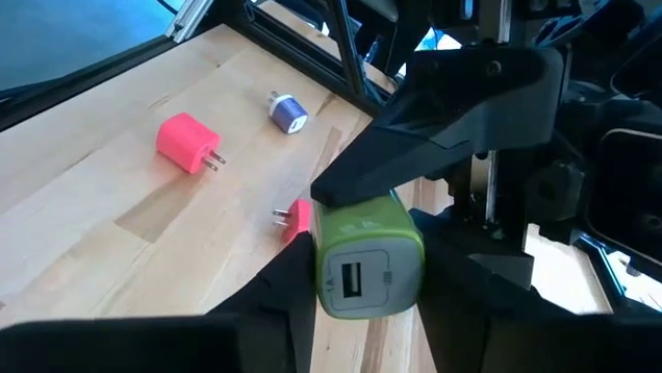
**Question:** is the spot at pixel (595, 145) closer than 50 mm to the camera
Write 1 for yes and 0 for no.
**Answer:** 0

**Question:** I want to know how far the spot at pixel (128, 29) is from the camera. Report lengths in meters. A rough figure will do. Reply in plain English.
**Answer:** Measured from the camera, the spot at pixel (128, 29) is 0.38 m away.

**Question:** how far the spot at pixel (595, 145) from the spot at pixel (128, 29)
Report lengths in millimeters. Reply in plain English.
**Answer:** The estimated distance from the spot at pixel (128, 29) to the spot at pixel (595, 145) is 448 mm.

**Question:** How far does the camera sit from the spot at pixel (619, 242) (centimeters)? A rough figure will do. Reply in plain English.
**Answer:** The distance between the lens and the spot at pixel (619, 242) is 12 cm.

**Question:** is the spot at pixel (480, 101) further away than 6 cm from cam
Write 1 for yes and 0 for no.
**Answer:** 1

